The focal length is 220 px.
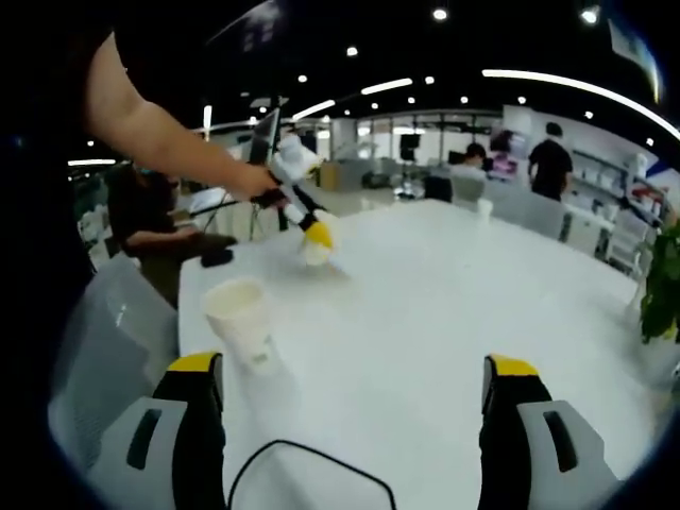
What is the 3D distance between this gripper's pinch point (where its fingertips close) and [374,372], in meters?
0.163

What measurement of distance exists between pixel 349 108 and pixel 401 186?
2.780 metres

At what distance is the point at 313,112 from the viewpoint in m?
5.330

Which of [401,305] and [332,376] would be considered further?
[401,305]

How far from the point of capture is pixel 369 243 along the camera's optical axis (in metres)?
0.629

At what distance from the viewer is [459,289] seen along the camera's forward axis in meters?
0.420

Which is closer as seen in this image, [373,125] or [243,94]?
[243,94]

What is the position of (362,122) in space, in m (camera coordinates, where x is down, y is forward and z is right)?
(-3.841, 5.539, 0.353)

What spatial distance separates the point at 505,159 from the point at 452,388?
3152mm

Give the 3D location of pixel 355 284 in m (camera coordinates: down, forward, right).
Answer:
(0.051, 0.449, 0.010)

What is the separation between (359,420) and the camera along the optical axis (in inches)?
7.90

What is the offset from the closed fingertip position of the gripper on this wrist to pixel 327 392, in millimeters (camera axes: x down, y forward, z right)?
(104, 107, -38)

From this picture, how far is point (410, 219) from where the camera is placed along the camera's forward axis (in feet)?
2.771

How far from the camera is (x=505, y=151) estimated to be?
2.207 metres

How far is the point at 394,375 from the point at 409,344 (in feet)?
0.198

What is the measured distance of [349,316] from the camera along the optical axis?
364mm

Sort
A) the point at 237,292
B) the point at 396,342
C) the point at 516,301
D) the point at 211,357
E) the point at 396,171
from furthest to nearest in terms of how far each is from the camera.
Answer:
the point at 396,171, the point at 516,301, the point at 396,342, the point at 237,292, the point at 211,357

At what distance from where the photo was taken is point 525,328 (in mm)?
298

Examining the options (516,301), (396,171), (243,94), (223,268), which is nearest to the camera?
(516,301)

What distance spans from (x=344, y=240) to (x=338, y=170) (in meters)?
4.936

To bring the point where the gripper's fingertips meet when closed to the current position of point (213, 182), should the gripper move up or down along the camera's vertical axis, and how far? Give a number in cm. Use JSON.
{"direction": "up", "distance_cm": 18.4}

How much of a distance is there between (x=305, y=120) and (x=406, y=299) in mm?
6451

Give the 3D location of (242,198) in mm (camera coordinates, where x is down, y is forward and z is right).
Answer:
(-107, 357, -190)

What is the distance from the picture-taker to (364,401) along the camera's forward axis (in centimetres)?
22.4

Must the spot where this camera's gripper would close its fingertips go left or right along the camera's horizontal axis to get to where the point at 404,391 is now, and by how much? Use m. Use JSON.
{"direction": "right", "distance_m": 0.054}

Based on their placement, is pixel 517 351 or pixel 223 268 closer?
pixel 517 351

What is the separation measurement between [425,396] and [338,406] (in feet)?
0.339
